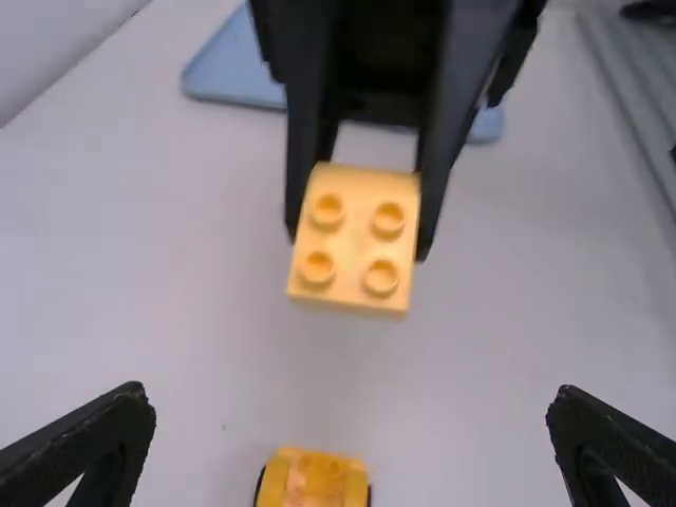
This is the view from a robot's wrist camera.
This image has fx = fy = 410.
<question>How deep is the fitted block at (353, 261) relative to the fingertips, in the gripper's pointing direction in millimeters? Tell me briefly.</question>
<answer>Close to 26 millimetres.</answer>
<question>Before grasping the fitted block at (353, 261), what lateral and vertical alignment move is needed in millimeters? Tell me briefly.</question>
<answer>Slide 1 millimetre right and 25 millimetres up.</answer>
